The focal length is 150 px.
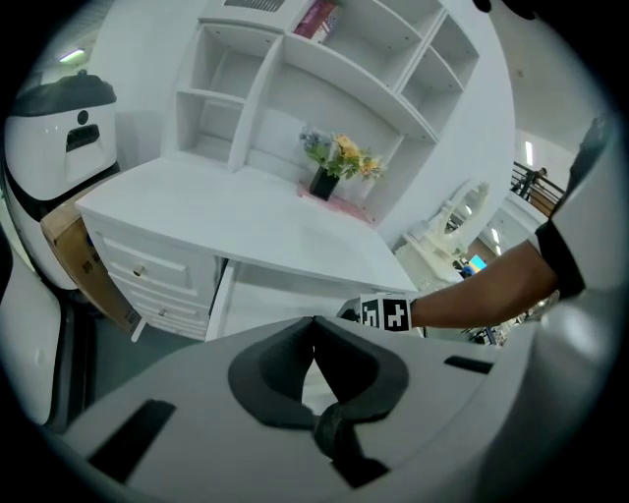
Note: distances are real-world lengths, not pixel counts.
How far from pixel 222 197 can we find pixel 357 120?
704mm

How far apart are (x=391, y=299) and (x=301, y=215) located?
1.169 ft

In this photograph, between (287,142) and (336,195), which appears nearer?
(287,142)

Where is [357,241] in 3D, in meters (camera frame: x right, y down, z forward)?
(0.158, -0.025, 0.523)

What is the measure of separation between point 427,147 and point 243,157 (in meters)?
0.819

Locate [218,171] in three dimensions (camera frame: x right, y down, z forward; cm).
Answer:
(-34.3, -27.8, 44.8)

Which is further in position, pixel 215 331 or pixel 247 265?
pixel 247 265

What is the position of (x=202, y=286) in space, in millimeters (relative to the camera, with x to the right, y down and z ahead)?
(-255, 89, 291)

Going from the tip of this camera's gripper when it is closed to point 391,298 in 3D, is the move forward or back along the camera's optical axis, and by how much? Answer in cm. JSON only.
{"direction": "forward", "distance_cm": 10.4}

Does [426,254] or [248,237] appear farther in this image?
[426,254]

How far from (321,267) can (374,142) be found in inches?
29.51

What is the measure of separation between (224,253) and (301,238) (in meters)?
0.187

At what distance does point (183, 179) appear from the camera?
0.321 metres

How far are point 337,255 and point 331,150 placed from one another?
19.32 inches

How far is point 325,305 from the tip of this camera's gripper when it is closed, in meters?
0.326

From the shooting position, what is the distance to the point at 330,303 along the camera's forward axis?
42.7 centimetres

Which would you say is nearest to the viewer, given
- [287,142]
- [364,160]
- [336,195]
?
[364,160]

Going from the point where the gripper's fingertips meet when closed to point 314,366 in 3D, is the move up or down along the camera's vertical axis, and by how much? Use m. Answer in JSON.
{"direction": "down", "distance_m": 0.199}

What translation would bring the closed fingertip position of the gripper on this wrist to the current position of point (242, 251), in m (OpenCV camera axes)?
(-0.136, -0.046, 0.142)

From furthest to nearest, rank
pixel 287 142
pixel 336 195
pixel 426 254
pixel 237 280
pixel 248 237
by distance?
pixel 426 254 > pixel 336 195 > pixel 287 142 > pixel 237 280 > pixel 248 237

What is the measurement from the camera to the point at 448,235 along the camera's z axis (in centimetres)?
116.7

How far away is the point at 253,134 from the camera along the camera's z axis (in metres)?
0.562

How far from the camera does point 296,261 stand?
0.981 feet

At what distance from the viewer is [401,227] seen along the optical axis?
1.061 m

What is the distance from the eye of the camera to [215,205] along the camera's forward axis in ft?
1.013

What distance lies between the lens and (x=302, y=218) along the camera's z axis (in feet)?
1.492

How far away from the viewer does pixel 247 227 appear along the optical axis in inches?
12.06
